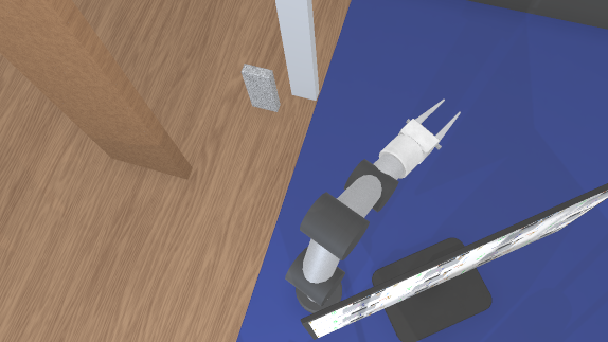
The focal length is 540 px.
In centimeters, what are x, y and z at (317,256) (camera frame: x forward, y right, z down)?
(89.4, 2.2, 14.3)

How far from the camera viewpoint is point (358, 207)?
90.6 cm

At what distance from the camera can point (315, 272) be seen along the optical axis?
931 mm

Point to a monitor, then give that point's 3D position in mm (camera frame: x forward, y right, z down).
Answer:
(457, 291), at (1153, 329, 260)

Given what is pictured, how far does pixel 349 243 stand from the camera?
817 mm

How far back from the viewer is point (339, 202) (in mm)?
854

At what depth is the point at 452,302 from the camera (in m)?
1.15

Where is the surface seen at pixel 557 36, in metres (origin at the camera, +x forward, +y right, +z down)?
(1.371, 0.642, -0.339)

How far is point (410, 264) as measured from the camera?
1.18m

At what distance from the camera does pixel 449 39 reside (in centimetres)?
138.8

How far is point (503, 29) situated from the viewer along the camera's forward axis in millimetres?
1389
